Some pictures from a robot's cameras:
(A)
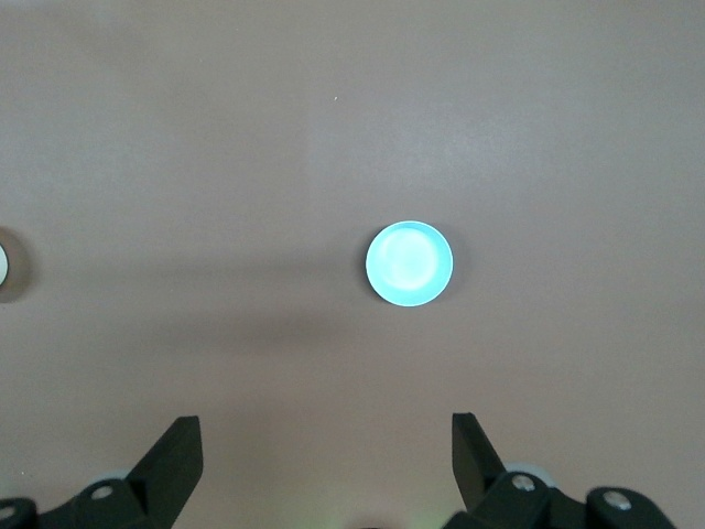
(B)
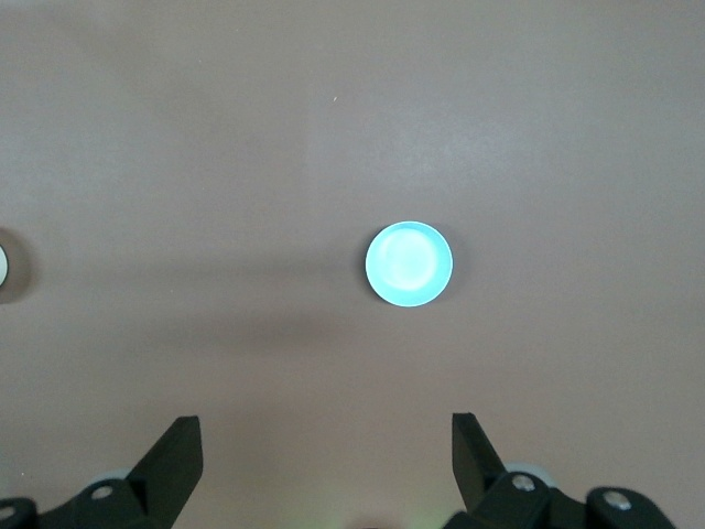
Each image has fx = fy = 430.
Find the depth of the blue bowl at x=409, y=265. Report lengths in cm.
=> around 62.8 cm
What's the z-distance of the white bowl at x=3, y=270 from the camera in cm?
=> around 64.7 cm
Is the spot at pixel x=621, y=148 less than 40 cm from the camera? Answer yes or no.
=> no
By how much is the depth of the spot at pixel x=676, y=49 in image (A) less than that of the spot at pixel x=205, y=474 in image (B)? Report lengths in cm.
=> 13.0 cm
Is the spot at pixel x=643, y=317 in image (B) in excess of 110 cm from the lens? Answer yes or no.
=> no
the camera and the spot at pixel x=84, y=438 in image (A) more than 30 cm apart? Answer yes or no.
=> yes
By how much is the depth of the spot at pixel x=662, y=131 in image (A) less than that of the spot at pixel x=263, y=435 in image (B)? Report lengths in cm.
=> 9.8 cm
